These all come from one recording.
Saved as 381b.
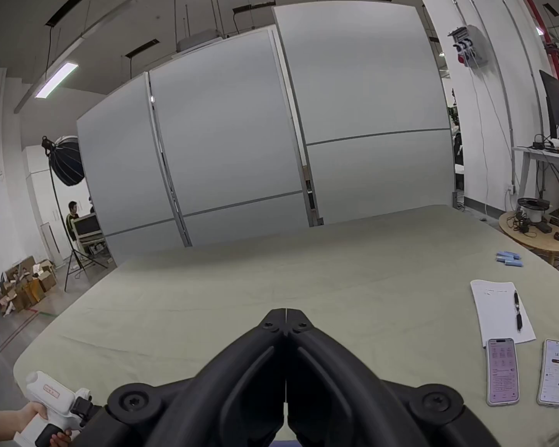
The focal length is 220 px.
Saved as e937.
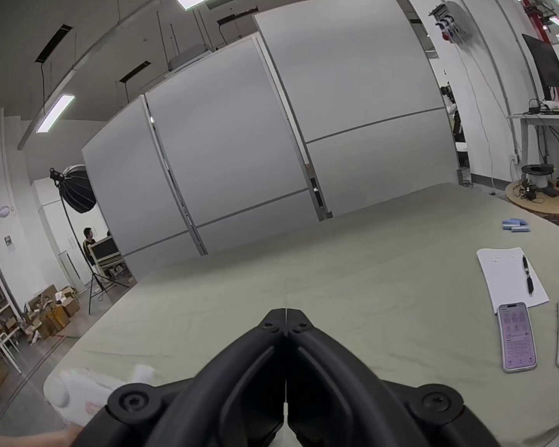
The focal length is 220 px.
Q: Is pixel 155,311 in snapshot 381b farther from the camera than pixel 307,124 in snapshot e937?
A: no
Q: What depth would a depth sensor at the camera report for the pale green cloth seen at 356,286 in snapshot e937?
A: 559 millimeters
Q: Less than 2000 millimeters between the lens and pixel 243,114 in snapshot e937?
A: yes
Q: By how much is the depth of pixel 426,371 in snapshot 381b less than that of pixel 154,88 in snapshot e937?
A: 1076 millimeters
